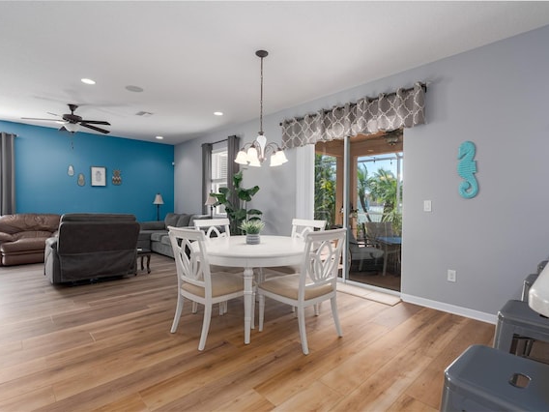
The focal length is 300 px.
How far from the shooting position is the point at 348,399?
1.69m

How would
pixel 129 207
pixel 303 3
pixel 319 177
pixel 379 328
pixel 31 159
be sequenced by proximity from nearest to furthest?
pixel 303 3 < pixel 379 328 < pixel 319 177 < pixel 31 159 < pixel 129 207

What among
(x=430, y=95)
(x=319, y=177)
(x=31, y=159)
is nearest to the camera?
(x=430, y=95)

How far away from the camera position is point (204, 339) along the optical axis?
2.25 m

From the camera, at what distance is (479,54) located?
2806 millimetres

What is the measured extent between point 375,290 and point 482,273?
4.10ft

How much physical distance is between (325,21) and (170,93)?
2.59 meters

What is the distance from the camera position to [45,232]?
588cm

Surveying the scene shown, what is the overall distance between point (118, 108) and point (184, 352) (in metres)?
4.29

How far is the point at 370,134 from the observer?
382 cm

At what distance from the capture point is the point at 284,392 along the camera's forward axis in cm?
177

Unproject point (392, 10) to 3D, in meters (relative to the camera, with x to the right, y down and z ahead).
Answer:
(0.92, -1.51, 2.27)

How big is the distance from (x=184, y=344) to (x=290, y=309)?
1165 millimetres

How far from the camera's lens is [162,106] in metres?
4.84

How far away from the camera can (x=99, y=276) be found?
4.08 m

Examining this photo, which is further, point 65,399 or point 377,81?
point 377,81

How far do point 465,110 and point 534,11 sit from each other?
0.86 m

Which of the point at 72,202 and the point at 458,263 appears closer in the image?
the point at 458,263

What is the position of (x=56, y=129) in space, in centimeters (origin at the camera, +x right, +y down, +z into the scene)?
(-456, -161, 635)

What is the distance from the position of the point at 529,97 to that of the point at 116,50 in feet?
12.7

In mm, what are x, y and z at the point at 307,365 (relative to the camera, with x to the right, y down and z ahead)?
(232, 1100, 2047)

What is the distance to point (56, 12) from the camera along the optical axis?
7.92 feet

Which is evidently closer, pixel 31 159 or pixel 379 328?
pixel 379 328
